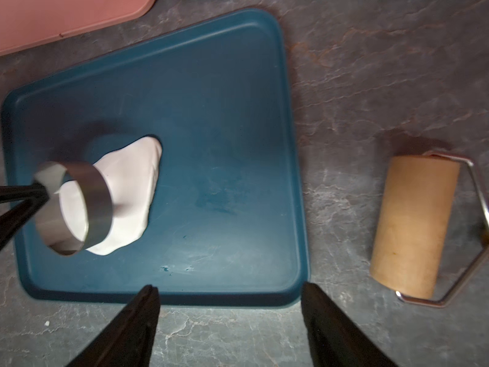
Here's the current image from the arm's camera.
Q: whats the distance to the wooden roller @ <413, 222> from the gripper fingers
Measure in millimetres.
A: around 145mm
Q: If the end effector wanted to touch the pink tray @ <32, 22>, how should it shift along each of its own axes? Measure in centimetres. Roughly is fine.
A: left 27cm, then up 14cm, then forward 27cm
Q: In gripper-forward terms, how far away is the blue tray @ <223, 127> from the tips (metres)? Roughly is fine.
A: around 0.15m
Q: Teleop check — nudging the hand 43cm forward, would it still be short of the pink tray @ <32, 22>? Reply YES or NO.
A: NO
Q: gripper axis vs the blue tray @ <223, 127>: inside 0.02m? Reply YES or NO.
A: NO
